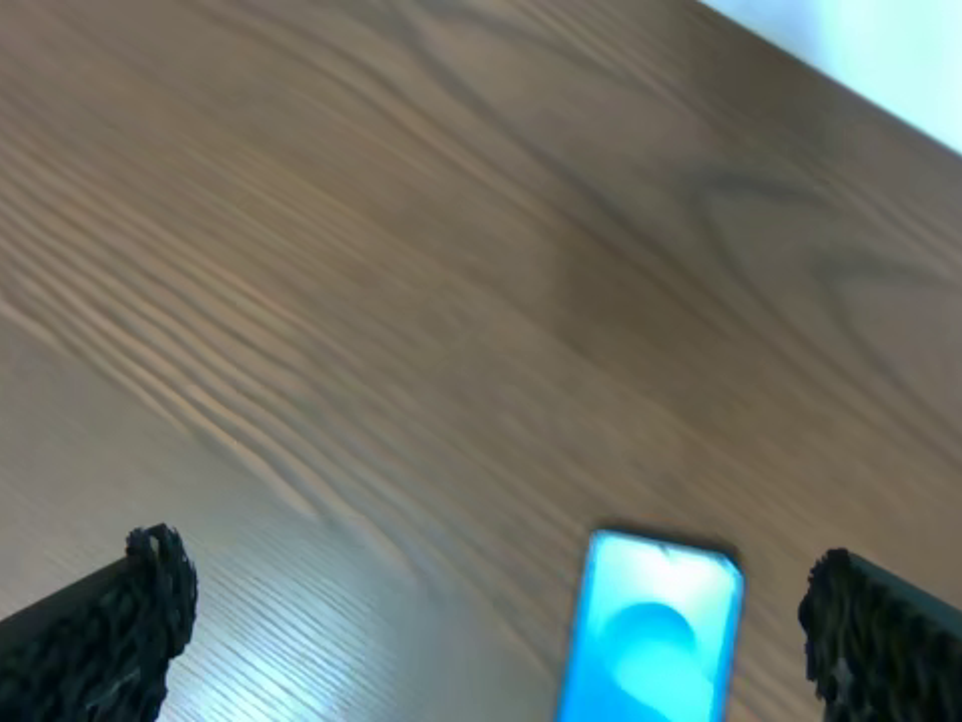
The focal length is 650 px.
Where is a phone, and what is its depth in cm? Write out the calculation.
Location: (660, 602)
Endpoints: (574, 623), (733, 648)
Size in pixels = √((733 - 574)² + (648 - 623)²) = 161 px
Actual size ≈ 7.5 cm
Depth = focal length × actual size / size in pixels = 650 × 7.5 / 161 = 30.3 cm
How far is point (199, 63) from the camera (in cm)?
35.4
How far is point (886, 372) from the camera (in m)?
0.336
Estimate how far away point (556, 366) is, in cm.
33.2
